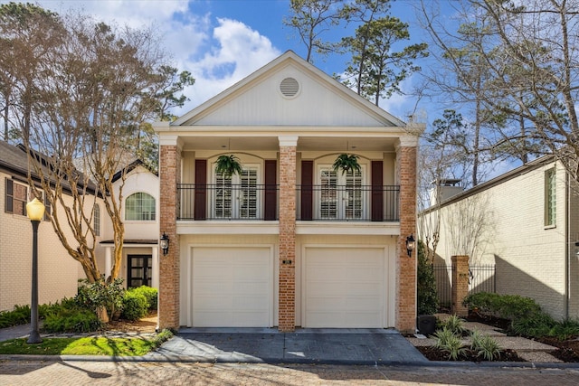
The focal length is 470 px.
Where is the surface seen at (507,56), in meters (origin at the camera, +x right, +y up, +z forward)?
(4.60, 2.88, 9.89)

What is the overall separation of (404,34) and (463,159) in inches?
555

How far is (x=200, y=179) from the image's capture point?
13477 mm

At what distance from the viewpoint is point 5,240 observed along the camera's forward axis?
542 inches

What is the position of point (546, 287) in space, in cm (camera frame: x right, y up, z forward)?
(686, -251, 1251)

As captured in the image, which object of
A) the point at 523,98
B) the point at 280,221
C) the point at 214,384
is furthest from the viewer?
the point at 280,221

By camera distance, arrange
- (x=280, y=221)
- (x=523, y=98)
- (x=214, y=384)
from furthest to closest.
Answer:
(x=280, y=221)
(x=523, y=98)
(x=214, y=384)

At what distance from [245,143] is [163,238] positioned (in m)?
3.38

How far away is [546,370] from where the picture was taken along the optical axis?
9.09 meters

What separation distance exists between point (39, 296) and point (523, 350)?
14.4 meters

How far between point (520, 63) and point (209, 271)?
9.03 meters

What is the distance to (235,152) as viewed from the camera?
13.5m

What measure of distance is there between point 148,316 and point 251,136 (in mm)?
7061

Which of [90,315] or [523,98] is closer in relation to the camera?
[523,98]

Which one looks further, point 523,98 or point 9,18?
point 9,18

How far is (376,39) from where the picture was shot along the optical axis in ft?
77.4

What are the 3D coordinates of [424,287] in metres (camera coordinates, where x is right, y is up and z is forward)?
(3.65, -2.56, 12.67)

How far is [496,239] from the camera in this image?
620 inches

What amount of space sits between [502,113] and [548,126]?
1008 millimetres

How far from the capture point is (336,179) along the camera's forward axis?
13.5 m

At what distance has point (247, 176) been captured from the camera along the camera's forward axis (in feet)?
44.6

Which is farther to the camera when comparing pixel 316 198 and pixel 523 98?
pixel 316 198

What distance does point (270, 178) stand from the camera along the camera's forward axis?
13.5m
